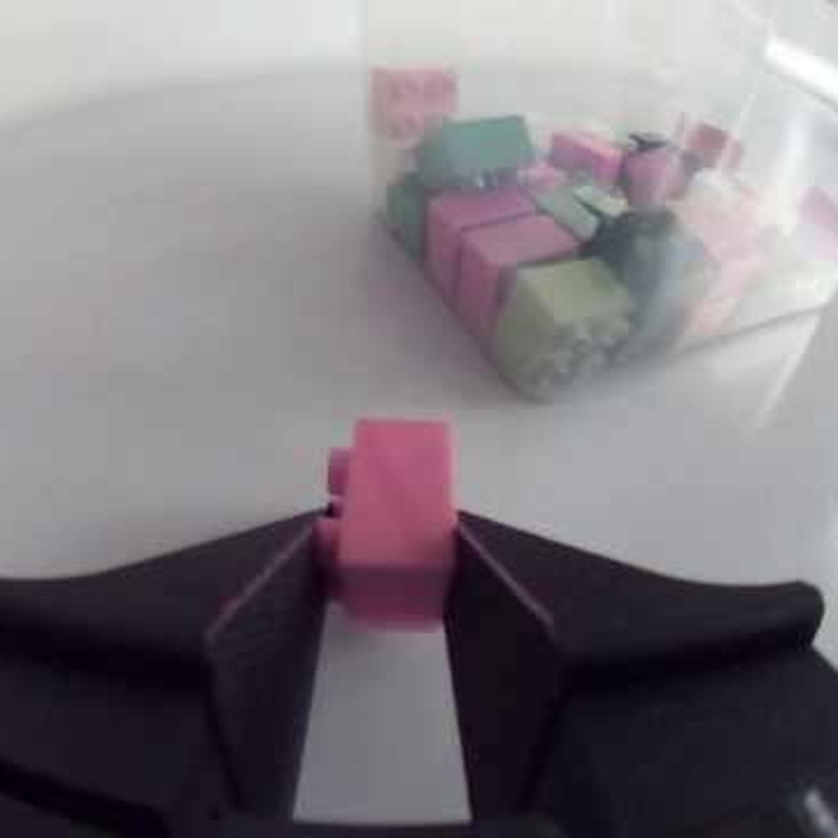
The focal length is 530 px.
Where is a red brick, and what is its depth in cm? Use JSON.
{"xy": [394, 517], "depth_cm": 9.0}
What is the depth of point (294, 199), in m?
0.24
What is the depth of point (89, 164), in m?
0.27
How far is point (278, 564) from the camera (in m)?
0.07
